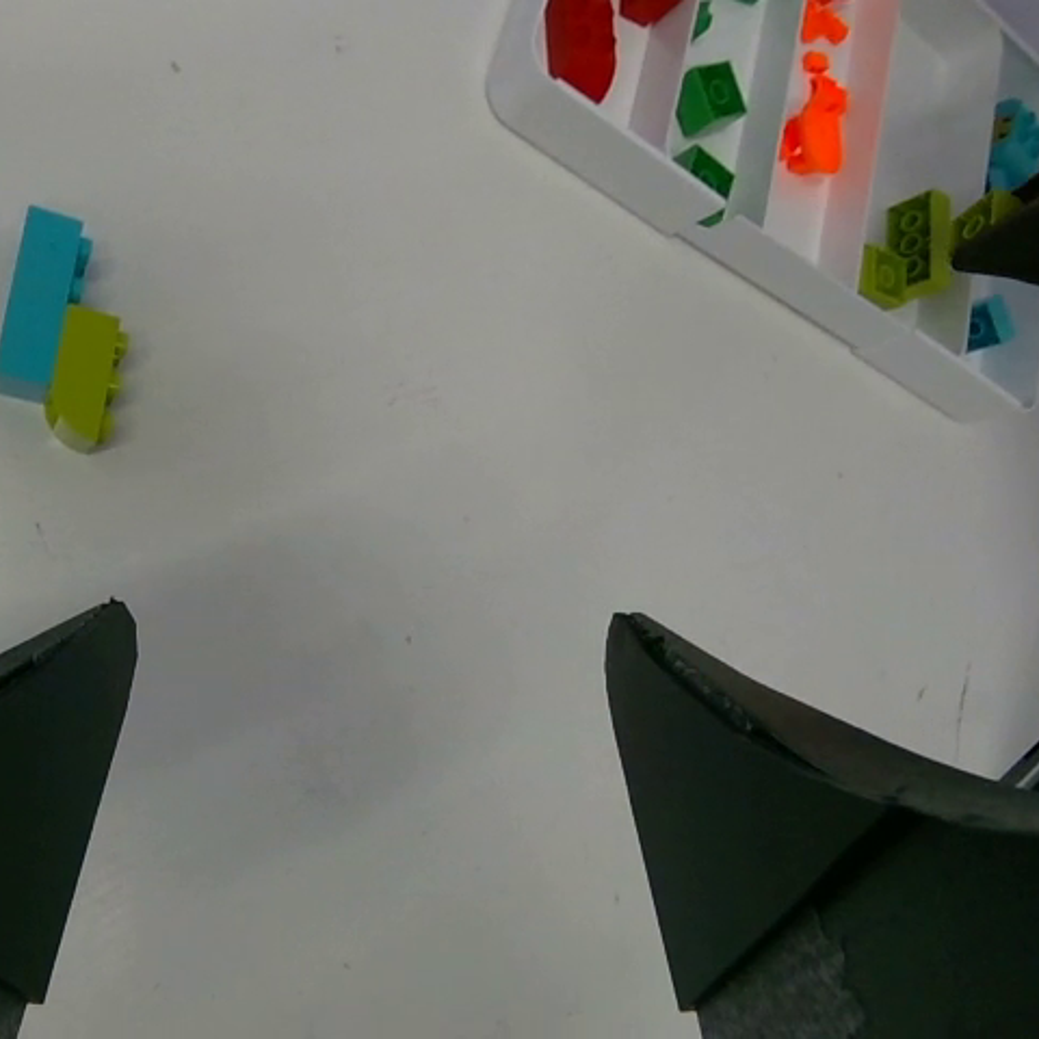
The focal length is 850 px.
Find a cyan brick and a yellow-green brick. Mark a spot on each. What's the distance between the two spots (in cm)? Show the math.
Cyan brick: pixel (42, 330), depth ≈ 29.9 cm
Yellow-green brick: pixel (85, 373), depth ≈ 30.4 cm
Gap in the image plane ≈ 2.0 cm
Depth gap = 30.4 - 29.9 = 0.5 cm
Distance = √(gap in the image plane² + depth gap²) = √(2.0² + 0.5²) = 2.1 cm
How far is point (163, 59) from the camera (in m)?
0.357
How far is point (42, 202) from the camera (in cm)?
33.1
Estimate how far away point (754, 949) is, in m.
0.089
